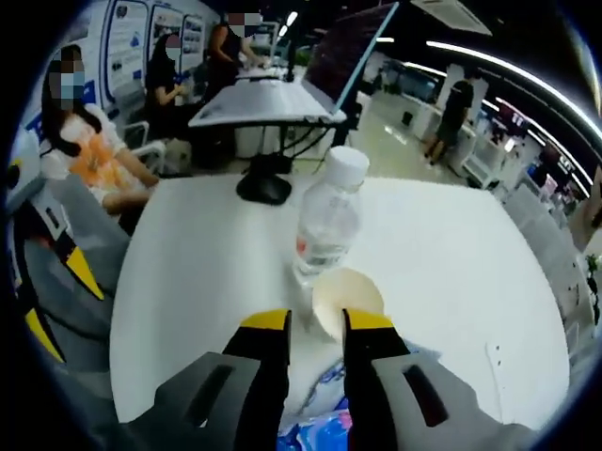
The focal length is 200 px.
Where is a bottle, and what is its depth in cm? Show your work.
Position in the image: (329, 220)
Edges: (300, 212), (360, 221)
Size in the image = √((360 − 300)² + (221 − 212)²) = 61 px
Real size ≈ 5.2 cm
Distance = focal length × real size / size in the image = 200 × 5.2 / 61 = 17.0 cm
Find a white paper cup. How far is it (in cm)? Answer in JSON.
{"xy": [341, 288], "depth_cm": 16.9}
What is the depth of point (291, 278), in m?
0.253
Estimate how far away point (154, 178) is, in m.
0.560
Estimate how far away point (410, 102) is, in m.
3.233
